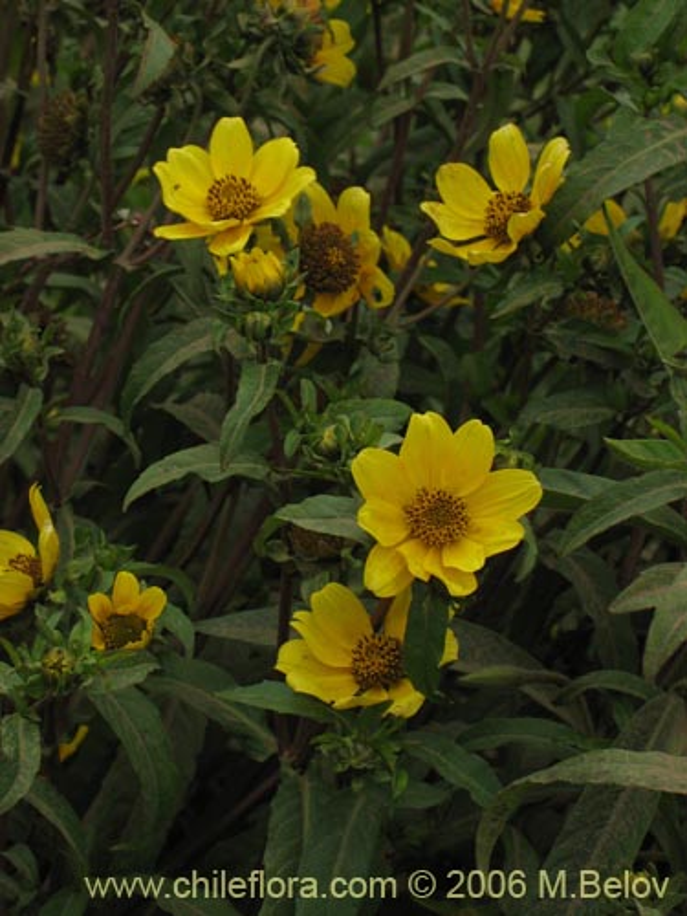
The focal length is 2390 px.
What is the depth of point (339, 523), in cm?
50.8
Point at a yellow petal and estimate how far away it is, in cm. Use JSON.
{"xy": [471, 457], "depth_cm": 51.1}
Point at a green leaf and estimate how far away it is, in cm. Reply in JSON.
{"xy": [143, 753], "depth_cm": 54.8}
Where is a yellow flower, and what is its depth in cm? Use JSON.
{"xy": [438, 506], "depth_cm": 51.0}
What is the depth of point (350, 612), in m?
0.53
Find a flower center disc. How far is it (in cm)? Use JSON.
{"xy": [328, 259], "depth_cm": 58.7}
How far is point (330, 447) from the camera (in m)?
0.52
